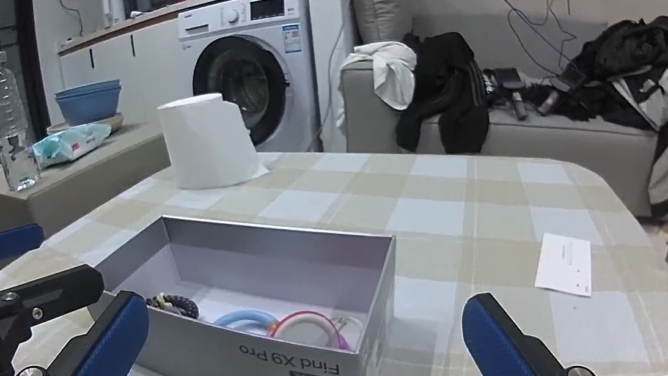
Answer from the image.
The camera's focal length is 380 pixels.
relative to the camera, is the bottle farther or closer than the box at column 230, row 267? farther
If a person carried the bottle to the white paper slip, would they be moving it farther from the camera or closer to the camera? closer
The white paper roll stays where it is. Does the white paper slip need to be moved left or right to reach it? left
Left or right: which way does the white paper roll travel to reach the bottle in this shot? left
